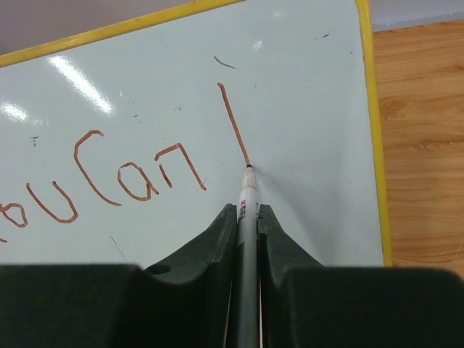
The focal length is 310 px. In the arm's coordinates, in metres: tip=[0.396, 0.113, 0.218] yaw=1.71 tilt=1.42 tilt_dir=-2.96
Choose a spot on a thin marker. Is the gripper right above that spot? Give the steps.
Thin marker: pixel (249, 199)
Going straight down, the gripper lands at: (250, 213)
Offset right in the image ≈ 0.001 m
Offset up in the image ≈ 0.007 m
Image right, in the arm's axes = (cos(yaw), sin(yaw)) = (cos(1.71), sin(1.71)) = (-0.139, 0.990)
Image up, in the arm's axes = (-sin(yaw), cos(yaw)) = (-0.990, -0.139)
Move = offset right * image right + offset up * image up = 0.001 * (-0.139, 0.990) + 0.007 * (-0.990, -0.139) = (-0.007, 0.000) m
New position = tip + move = (0.396, 0.113) + (-0.007, 0.000) = (0.389, 0.113) m
Distance to move = sqrt((-0.007)^2 + 0.000^2) = 0.007 m
Lined up (within 0.02 m)? 0.007 < 0.02, so yes
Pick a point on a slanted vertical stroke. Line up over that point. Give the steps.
Slanted vertical stroke: pixel (233, 123)
Going straight down, the gripper lands at: (250, 213)
Offset right in the image ≈ -0.011 m
Offset up in the image ≈ 0.058 m
Image right, in the arm's axes = (cos(yaw), sin(yaw)) = (cos(1.71), sin(1.71)) = (-0.139, 0.990)
Image up, in the arm's axes = (-sin(yaw), cos(yaw)) = (-0.990, -0.139)
Move = offset right * image right + offset up * image up = -0.011 * (-0.139, 0.990) + 0.058 * (-0.990, -0.139) = (-0.056, -0.019) m
New position = tip + move = (0.396, 0.113) + (-0.056, -0.019) = (0.340, 0.094) m
Distance to move = sqrt((-0.056)^2 + (-0.019)^2) = 0.059 m
Lined up to begin with (within 0.02 m)? 0.059 >= 0.02, so no
